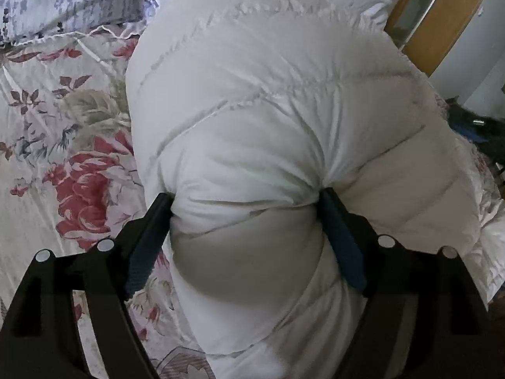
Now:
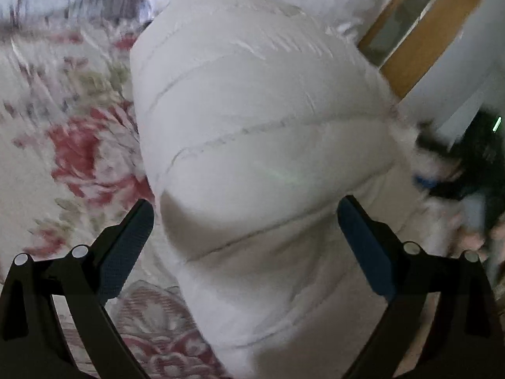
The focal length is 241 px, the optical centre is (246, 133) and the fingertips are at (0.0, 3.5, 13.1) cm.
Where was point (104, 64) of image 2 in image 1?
[107, 79]
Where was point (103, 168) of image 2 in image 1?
[117, 217]
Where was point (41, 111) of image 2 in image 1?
[38, 148]
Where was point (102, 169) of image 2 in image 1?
[116, 218]
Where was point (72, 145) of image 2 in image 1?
[76, 190]
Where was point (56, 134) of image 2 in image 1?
[57, 177]
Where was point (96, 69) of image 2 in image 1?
[98, 86]
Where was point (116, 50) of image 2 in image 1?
[120, 60]
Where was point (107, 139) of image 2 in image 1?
[118, 178]
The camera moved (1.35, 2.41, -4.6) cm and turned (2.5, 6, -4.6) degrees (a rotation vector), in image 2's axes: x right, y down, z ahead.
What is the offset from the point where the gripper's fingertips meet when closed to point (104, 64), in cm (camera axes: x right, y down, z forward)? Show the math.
In image 1: (107, 79)
Lens distortion: too large to triangulate
Depth ≈ 23.0 cm
Right of the camera ≈ -16.1 cm
Down from the camera ≈ -7.8 cm
Offset = (right, down, depth) − fingertips = (-16.1, -7.8, 23.0) − (0.0, 3.5, 13.1) = (-16.1, -11.3, 9.9) cm
Would closing now pinch that exact spot? no
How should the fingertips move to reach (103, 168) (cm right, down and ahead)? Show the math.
In image 1: (117, 217)
Lens distortion: too large to triangulate
Depth ≈ 16.7 cm
Right of the camera ≈ -11.5 cm
Down from the camera ≈ 2.9 cm
Offset = (right, down, depth) − fingertips = (-11.5, 2.9, 16.7) − (0.0, 3.5, 13.1) = (-11.5, -0.6, 3.6) cm
Would closing now pinch that exact spot? no
